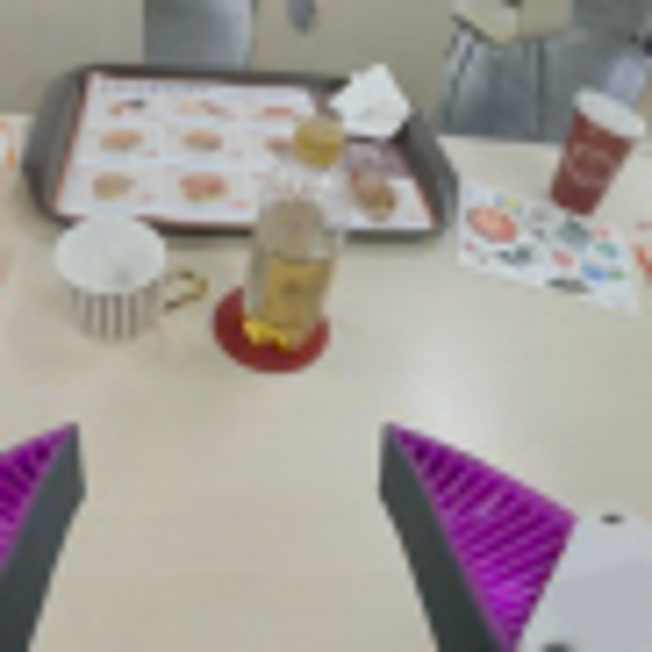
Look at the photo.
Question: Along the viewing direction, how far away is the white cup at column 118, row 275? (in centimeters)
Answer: 41.4 cm

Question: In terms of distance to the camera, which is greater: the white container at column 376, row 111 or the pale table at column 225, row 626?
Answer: the white container

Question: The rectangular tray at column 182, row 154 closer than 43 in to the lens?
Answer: yes

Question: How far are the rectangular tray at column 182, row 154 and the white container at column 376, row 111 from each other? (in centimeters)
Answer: 23.8 cm

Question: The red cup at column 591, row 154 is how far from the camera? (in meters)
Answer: 0.631 m

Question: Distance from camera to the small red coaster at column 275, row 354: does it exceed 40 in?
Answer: no

